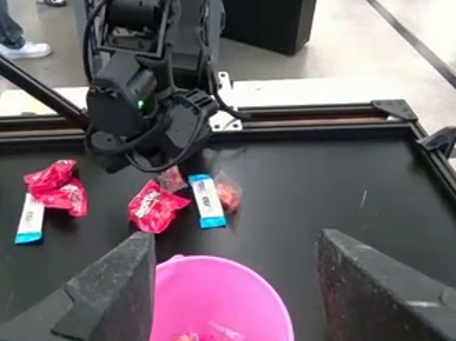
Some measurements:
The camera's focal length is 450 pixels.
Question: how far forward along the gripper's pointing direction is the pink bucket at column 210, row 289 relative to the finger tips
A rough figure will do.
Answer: I'd say 10 inches.

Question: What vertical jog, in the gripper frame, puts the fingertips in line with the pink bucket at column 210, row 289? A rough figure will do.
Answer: Move 7 inches down.

